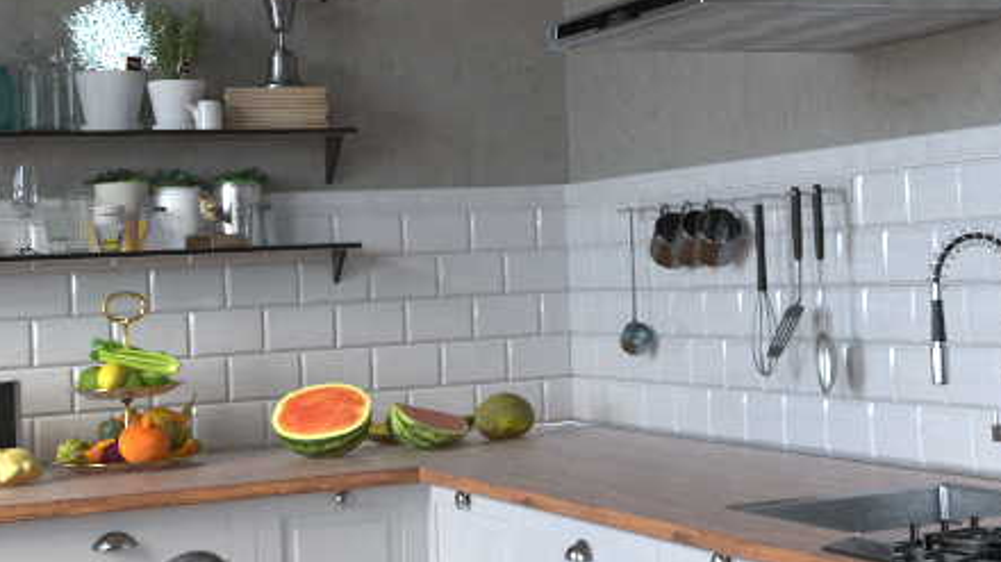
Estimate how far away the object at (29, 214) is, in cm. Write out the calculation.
Edges: (24, 163), (32, 253)
Actual span ≈ 21.8 cm
Apparent span = √((32 − 24)² + (253 − 163)²) = 90 px
Focal length ≈ 2010 px
Depth = focal length × actual span / apparent span = 2010 × 21.8 / 90 = 486.9 cm
